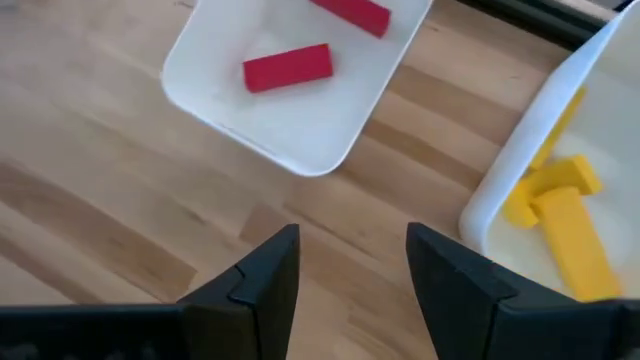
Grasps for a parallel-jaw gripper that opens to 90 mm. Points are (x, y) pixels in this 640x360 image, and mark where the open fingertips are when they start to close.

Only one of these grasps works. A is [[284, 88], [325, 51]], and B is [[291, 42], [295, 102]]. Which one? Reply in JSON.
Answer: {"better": "B", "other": "finger_hits_object"}

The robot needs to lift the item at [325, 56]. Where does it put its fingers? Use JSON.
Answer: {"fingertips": [[285, 48], [293, 96]]}

